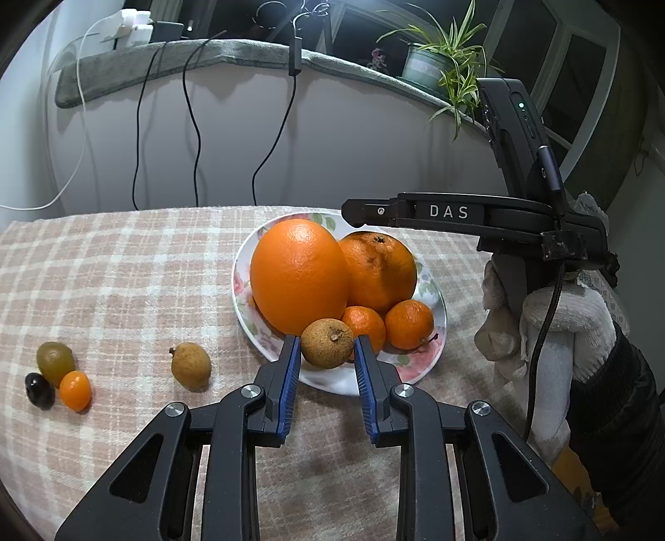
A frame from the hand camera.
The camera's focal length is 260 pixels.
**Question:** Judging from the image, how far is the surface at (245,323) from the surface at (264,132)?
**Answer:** 35.8cm

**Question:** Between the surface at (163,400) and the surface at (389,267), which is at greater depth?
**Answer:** the surface at (389,267)

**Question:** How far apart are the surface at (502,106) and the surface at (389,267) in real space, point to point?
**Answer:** 13.4cm

